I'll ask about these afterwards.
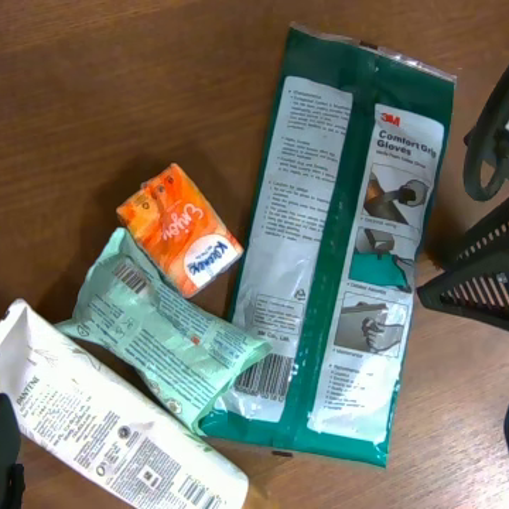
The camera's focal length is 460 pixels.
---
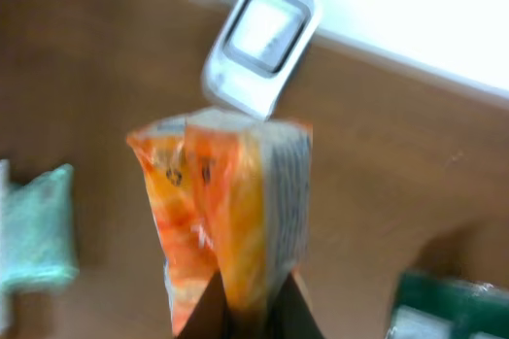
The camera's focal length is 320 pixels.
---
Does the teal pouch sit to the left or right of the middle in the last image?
left

